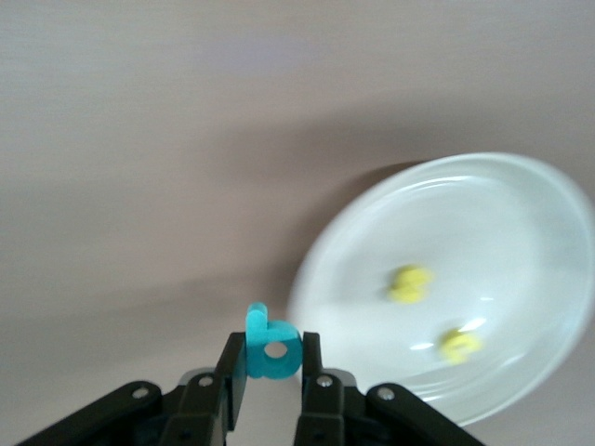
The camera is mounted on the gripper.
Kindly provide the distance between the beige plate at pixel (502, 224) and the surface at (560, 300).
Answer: about 2.8 in
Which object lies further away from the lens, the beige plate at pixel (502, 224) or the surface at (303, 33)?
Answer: the beige plate at pixel (502, 224)
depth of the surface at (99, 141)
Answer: about 7.4 in
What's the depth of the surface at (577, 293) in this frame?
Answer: about 9.3 in
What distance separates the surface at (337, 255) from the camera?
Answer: about 8.6 in
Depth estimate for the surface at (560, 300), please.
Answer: about 9.5 in
